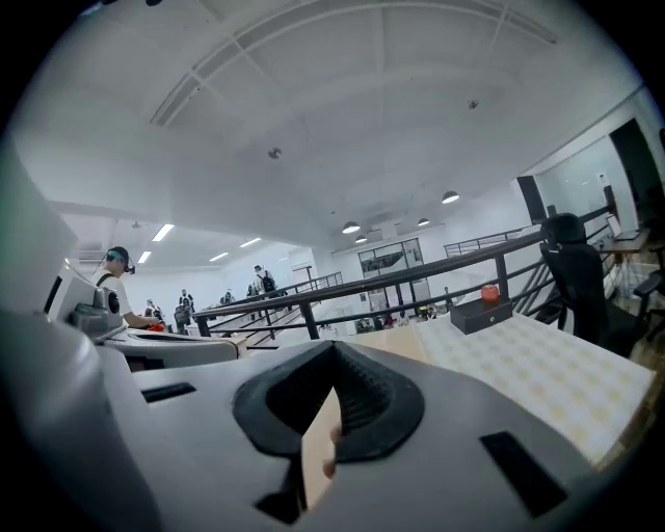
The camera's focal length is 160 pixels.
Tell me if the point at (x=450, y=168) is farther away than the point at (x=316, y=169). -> Yes
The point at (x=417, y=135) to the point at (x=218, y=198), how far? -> 4.01m
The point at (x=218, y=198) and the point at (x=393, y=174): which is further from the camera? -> The point at (x=393, y=174)
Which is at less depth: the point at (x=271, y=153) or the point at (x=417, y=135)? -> The point at (x=271, y=153)
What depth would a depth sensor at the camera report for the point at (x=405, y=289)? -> 6.87m
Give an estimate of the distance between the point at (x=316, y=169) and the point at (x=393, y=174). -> 2.14m
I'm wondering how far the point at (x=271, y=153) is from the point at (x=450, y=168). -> 4.91m
